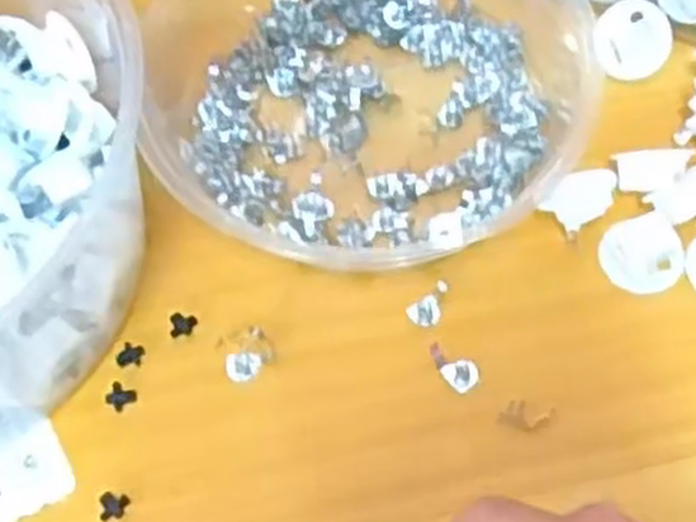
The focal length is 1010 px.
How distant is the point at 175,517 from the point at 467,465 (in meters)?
0.106

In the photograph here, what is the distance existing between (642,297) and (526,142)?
0.083 metres

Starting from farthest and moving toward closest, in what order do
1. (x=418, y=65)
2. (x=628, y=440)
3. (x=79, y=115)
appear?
(x=418, y=65)
(x=79, y=115)
(x=628, y=440)

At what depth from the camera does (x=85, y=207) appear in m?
0.396

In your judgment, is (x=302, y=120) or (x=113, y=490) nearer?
(x=113, y=490)

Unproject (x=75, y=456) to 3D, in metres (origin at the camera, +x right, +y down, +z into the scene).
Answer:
(-0.099, 0.071, 0.374)

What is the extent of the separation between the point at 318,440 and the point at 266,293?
6.4 centimetres

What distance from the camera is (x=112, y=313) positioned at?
39.1 cm

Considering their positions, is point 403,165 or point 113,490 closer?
point 113,490

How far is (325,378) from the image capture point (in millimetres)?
385

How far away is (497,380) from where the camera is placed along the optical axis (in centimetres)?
37.4

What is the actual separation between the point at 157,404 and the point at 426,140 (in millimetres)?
155

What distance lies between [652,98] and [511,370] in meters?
0.203

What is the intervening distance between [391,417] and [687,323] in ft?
0.393

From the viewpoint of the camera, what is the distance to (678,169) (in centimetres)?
40.3

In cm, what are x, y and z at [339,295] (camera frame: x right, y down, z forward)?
(-0.3, 1.4, 40.0)

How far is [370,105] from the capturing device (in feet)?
1.452

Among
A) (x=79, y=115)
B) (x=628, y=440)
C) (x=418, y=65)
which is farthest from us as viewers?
(x=418, y=65)

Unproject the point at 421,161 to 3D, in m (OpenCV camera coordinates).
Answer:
(0.031, -0.042, 0.426)

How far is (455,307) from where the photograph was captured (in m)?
0.391

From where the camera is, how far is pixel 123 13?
13.89 inches

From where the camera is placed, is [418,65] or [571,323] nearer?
[571,323]

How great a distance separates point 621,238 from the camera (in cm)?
39.5
